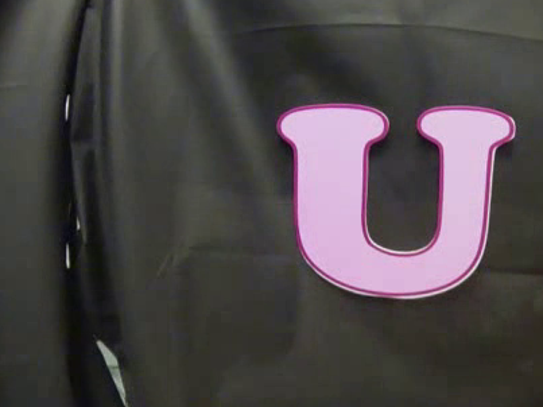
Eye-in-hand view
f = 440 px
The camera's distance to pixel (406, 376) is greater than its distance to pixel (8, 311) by 9.6 centimetres.
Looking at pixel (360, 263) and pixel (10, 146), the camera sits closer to pixel (10, 146).
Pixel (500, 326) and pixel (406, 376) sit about 15.5 centimetres from each other.
